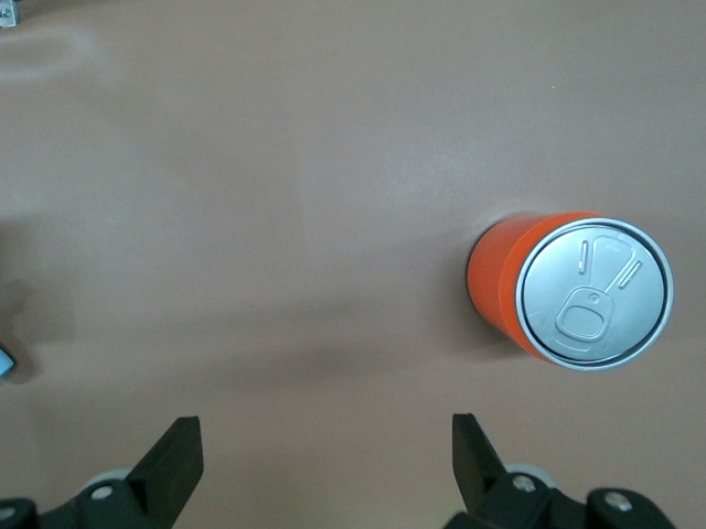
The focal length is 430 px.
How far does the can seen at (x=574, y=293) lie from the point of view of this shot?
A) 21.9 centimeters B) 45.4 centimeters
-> B)
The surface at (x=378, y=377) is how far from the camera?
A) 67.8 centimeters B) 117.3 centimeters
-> A)
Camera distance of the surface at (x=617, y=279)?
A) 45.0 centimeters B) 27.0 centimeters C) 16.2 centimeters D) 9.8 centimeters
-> A)
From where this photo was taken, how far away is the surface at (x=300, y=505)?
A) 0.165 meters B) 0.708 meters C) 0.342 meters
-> B)
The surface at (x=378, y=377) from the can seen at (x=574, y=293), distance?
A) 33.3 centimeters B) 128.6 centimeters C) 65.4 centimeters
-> A)
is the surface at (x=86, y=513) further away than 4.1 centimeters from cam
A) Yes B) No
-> A)
